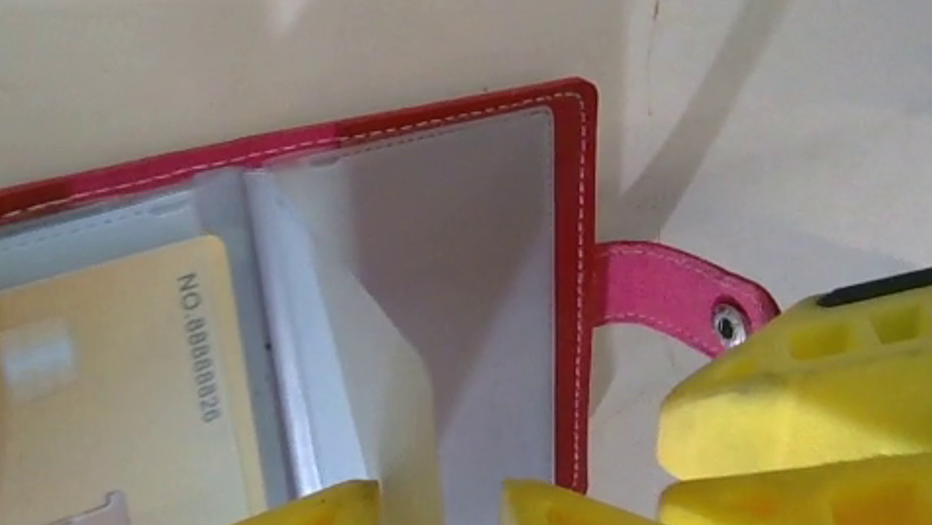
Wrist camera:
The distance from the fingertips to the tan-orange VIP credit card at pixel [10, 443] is six centimetres.
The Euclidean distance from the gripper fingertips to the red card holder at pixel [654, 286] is nine centimetres.
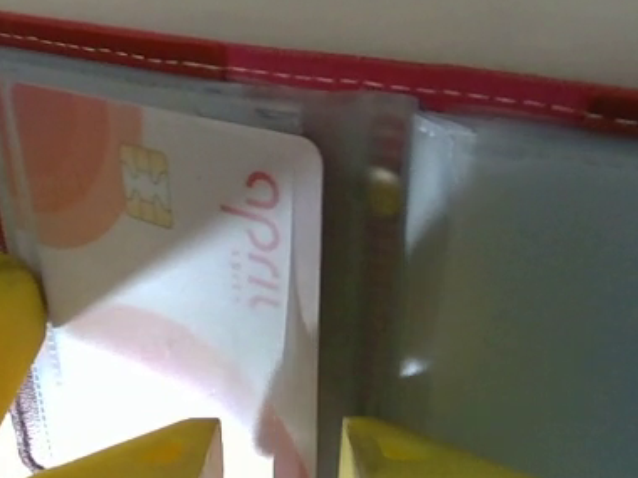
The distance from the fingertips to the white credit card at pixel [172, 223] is four centimetres.
